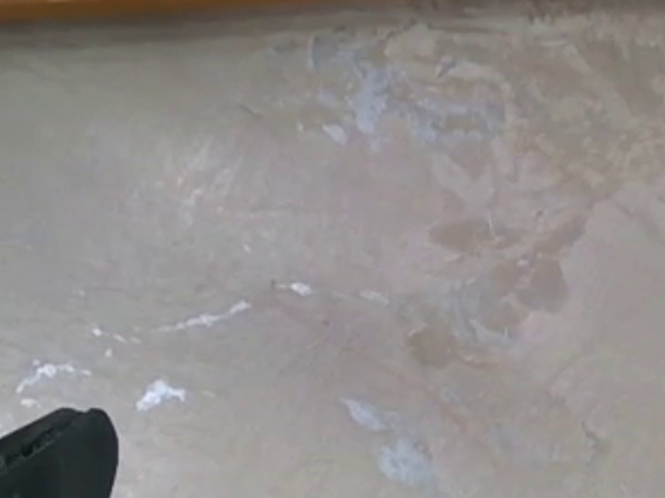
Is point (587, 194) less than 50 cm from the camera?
Yes
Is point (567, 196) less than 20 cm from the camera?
No
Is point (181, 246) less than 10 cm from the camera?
No
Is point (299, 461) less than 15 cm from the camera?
No
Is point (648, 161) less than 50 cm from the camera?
Yes
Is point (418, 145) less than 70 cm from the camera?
Yes
